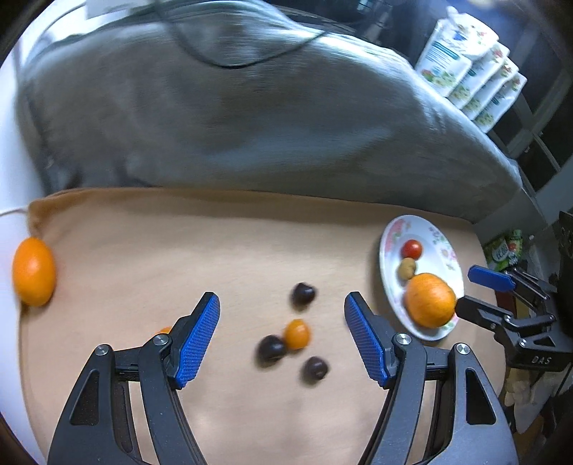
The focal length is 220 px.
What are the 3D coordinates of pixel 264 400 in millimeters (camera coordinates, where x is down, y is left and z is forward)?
(150, 17, 162)

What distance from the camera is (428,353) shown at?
6.4 centimetres

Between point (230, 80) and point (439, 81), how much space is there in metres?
0.407

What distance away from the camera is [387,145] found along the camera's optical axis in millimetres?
186

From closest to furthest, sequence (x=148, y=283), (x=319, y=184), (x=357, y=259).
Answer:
(x=148, y=283) → (x=319, y=184) → (x=357, y=259)

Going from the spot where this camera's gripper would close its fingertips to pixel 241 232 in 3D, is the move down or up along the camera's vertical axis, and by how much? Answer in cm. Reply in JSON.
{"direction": "up", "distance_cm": 4.0}

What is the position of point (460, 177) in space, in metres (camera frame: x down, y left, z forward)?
(-0.092, -0.275, 0.248)

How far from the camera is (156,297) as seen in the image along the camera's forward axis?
0.180 metres

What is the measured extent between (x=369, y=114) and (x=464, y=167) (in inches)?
7.73

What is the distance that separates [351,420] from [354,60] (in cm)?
33.7

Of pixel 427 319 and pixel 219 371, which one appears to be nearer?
pixel 219 371

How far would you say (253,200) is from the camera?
254 mm

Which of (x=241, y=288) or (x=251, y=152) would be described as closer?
(x=251, y=152)

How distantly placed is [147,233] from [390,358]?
235mm

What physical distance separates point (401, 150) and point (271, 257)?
179 mm

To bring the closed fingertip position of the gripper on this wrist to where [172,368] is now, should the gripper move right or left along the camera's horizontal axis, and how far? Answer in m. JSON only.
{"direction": "left", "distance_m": 0.037}

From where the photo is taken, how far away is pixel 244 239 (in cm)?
23.2

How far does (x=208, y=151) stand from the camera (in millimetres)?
176

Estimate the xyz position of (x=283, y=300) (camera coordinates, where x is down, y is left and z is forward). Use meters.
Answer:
(0.062, -0.001, 0.214)

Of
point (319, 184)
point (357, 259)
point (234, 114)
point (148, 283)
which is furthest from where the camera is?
point (357, 259)

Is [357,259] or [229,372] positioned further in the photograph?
[357,259]

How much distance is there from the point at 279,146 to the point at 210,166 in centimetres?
6.5

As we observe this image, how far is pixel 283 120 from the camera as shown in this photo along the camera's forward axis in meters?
0.166

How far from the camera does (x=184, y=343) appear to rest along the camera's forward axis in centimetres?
7.0

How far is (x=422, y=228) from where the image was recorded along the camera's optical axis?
286mm

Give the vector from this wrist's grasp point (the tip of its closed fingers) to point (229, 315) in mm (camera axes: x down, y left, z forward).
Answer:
(38, 49, 63)

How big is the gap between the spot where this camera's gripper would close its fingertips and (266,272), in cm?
9.3
